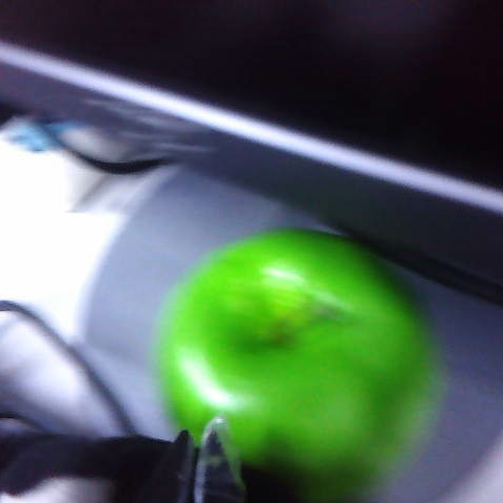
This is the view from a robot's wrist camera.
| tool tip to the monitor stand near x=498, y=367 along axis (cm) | 7.1 |
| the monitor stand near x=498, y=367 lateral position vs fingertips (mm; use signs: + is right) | 104 |
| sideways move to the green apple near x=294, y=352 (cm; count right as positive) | 2.1 |
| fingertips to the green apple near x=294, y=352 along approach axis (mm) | 24 |
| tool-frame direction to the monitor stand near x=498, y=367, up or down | down |
